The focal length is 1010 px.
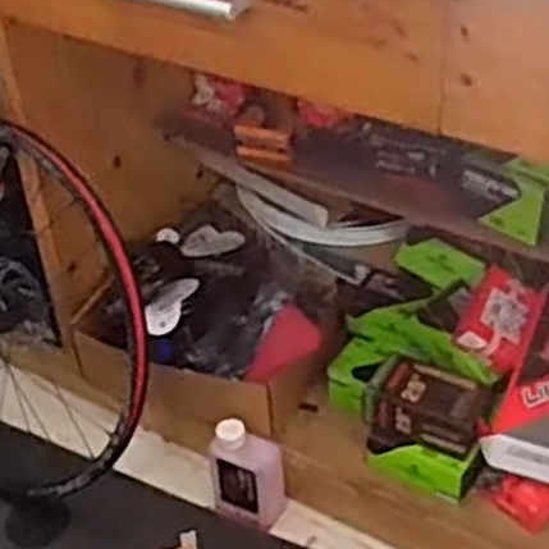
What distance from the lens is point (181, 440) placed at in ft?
4.888

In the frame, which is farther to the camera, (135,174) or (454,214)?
(135,174)

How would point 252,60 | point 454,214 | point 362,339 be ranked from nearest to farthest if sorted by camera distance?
point 252,60, point 454,214, point 362,339

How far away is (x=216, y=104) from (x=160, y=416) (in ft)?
1.533

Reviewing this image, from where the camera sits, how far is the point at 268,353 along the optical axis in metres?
1.258

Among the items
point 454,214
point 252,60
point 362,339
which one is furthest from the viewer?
point 362,339

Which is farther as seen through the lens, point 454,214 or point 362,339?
point 362,339

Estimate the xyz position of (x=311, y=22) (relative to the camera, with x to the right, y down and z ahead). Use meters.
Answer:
(0.033, -0.225, 0.910)

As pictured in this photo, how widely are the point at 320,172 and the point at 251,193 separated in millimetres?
168

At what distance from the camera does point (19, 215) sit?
1.389 m

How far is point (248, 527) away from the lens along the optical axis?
136.4cm

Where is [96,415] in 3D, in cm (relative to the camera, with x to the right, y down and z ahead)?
(-24.7, 19.6, 139.6)

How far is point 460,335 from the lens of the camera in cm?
124.7

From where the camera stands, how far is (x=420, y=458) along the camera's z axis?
125.5cm

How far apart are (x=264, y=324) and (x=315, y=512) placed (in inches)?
11.31

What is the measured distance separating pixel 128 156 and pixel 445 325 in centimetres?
52.0

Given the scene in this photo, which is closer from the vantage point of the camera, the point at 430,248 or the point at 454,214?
the point at 454,214

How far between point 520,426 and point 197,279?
1.553 feet

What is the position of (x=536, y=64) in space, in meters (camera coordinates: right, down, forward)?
(0.211, -0.168, 0.817)

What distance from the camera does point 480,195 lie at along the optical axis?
1.216 m

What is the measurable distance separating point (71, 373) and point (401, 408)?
1.592 feet

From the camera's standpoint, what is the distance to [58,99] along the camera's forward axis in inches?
52.28

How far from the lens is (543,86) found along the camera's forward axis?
2.709 ft
